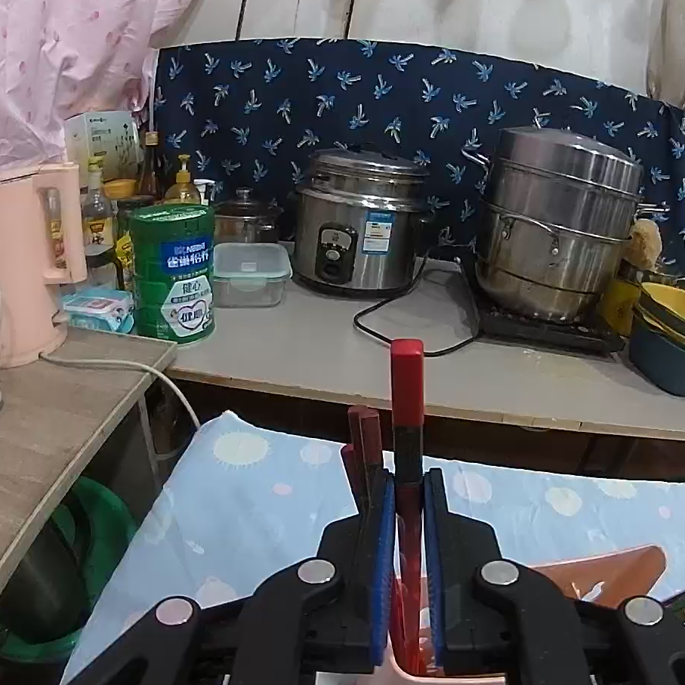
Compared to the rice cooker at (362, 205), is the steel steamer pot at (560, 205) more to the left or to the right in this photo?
right
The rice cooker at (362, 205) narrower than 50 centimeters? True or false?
true
